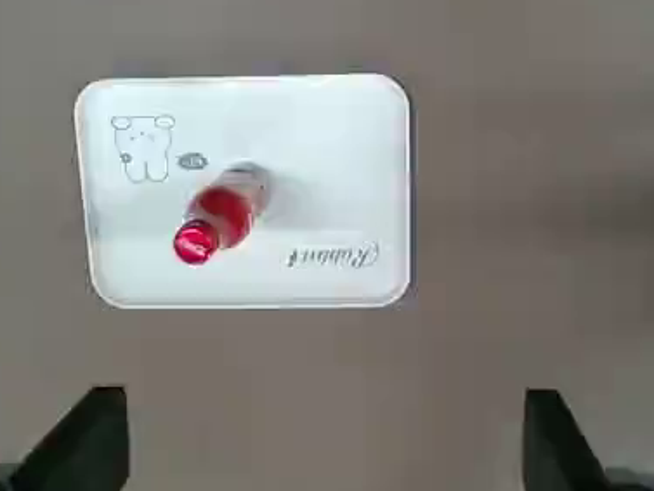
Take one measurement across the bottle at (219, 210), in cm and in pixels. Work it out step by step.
Physical span: about 4.9 cm
Edges: (200, 191), (245, 237)
Span in pixels = sqrt((245 - 200)^2 + (237 - 191)^2) = 64 px
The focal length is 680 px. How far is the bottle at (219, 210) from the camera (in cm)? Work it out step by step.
Depth = focal length * physical span / span in pixels = 680 * 4.9 / 64 = 52.1 cm
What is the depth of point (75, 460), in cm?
11.5
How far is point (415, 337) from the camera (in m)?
0.660
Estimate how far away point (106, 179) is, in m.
0.636
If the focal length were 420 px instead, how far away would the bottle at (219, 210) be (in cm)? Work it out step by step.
Depth = focal length * physical span / span in pixels = 420 * 4.9 / 64 = 32.2 cm
